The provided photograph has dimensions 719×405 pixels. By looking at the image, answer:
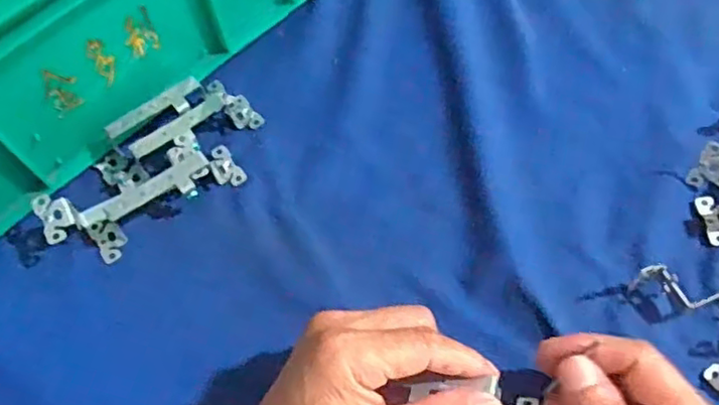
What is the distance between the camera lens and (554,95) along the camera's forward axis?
457mm

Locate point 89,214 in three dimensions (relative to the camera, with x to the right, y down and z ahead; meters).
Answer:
(-0.177, 0.008, 0.420)

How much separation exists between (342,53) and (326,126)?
65 millimetres

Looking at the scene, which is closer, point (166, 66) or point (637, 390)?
point (637, 390)

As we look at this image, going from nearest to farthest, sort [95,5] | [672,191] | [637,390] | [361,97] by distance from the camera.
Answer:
[637,390]
[95,5]
[672,191]
[361,97]

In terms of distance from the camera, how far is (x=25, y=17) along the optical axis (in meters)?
0.339

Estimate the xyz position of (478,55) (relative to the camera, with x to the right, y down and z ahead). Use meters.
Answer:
(0.088, -0.107, 0.469)

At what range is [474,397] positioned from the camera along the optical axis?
0.985ft

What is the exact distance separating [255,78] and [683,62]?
0.311 m

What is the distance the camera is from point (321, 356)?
0.290 m

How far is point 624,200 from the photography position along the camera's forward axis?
0.419 m

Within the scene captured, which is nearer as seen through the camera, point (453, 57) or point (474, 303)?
point (474, 303)

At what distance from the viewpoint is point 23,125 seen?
15.32 inches

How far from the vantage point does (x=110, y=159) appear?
44.5 centimetres

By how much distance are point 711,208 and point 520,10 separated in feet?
0.654

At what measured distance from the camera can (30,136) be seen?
1.307ft

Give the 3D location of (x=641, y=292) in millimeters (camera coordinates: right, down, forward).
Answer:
(171, 55, 388)

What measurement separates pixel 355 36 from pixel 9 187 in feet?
0.866

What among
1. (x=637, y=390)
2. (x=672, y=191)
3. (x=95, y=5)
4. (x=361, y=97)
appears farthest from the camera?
(x=361, y=97)

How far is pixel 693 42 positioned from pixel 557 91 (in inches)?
4.29

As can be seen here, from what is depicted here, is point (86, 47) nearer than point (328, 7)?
Yes

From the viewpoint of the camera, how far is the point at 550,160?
1.425 feet

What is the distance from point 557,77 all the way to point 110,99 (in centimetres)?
31.4
